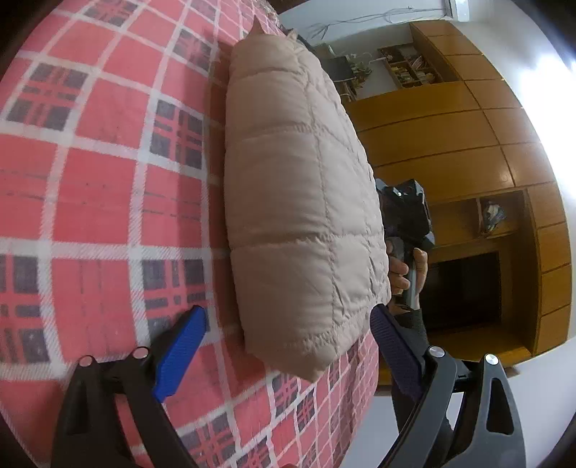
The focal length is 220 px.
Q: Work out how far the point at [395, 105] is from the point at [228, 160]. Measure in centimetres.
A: about 193 centimetres
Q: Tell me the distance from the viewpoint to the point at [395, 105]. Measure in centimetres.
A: about 141 centimetres
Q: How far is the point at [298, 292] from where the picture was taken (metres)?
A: about 0.11 metres
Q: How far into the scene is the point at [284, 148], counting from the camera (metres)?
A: about 0.11 metres
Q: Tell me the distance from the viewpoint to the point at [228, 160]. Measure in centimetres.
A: about 12 centimetres
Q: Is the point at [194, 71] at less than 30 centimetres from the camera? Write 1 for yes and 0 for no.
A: 1
